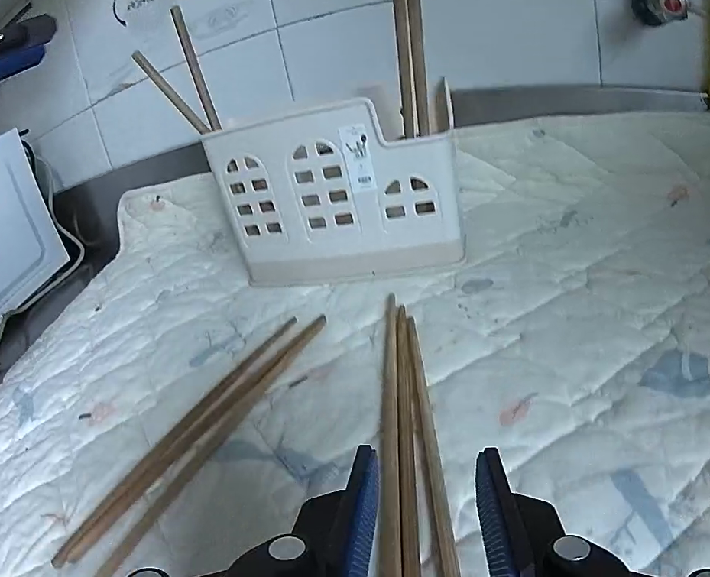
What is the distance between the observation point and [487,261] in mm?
361

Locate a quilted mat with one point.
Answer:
[616, 359]

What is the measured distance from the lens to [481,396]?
0.792 ft

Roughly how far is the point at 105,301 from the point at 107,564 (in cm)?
36.2

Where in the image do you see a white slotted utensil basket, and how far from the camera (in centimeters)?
(341,199), 35.1 centimeters

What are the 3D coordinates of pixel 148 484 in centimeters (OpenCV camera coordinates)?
(-12.6, 11.0, 24.2)

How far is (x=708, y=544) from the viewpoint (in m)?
0.128

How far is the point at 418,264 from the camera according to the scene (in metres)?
0.369

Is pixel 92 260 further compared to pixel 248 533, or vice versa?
pixel 92 260

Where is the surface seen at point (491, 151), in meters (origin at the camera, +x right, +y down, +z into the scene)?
(0.130, -0.138, 0.441)

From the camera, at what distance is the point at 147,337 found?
0.391 m

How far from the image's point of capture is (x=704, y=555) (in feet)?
0.412

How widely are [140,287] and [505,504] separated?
49.8 cm

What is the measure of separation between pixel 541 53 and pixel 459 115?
0.352 ft

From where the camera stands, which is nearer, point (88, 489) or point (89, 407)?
point (88, 489)

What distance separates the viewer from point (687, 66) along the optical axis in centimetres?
34.8

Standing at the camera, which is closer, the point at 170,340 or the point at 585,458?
the point at 585,458

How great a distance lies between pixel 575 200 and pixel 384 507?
35.7cm

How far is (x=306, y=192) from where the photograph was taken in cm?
35.5
